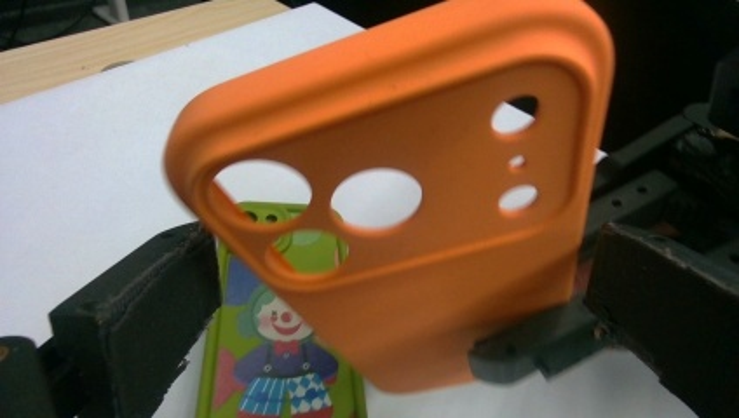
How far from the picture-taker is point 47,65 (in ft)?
1.061

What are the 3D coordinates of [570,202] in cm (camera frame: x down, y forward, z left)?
(-0.1, 7.1, -3.8)

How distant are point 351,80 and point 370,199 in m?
0.218

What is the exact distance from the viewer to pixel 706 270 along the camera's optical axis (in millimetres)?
70

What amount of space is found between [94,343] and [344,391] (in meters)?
0.137

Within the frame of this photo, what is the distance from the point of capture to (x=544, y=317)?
9.6 centimetres

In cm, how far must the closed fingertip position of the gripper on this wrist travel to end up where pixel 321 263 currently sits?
11.8

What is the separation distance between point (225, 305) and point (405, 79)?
170mm

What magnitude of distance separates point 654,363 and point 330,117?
0.086 m

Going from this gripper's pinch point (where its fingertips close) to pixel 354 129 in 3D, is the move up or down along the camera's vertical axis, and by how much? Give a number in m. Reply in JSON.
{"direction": "up", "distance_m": 0.021}

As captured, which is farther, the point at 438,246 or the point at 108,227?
the point at 108,227

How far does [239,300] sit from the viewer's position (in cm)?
19.7

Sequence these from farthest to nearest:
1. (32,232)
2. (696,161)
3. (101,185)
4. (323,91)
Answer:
(101,185) → (32,232) → (696,161) → (323,91)

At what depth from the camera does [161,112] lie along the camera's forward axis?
0.941 feet

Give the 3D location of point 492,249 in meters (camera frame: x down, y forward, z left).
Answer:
(0.008, 0.079, -0.025)

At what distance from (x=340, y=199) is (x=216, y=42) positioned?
21.8 centimetres

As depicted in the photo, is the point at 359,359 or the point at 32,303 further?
the point at 32,303

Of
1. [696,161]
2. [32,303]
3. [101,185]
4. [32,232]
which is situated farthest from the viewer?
[101,185]

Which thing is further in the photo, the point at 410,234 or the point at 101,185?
the point at 101,185

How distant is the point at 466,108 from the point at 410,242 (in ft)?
0.093

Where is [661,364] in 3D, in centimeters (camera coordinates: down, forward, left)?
(3.3, 8.0, -6.2)

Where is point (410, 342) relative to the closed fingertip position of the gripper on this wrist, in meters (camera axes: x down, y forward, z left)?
(0.034, 0.004, -0.003)

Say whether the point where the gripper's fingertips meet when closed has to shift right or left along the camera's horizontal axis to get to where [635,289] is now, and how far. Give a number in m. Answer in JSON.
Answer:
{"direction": "right", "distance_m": 0.050}

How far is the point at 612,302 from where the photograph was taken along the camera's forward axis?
0.296ft

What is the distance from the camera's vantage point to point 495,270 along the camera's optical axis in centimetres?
8.4

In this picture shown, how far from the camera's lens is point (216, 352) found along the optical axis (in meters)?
0.178

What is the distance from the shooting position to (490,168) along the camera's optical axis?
65 mm
